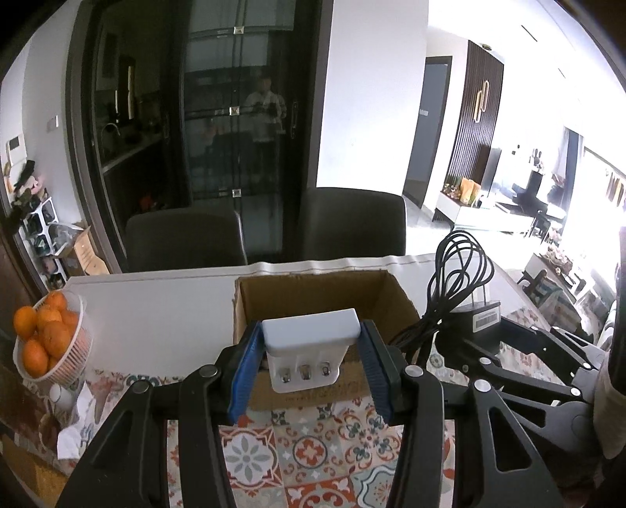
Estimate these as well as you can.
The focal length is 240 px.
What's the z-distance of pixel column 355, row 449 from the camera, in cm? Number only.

27.5

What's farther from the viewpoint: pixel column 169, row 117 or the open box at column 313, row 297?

pixel column 169, row 117

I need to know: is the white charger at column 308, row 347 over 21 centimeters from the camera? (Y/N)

N

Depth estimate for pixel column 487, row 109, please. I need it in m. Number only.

1.753

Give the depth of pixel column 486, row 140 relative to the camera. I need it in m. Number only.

2.032

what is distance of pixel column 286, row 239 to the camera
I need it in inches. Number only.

66.6

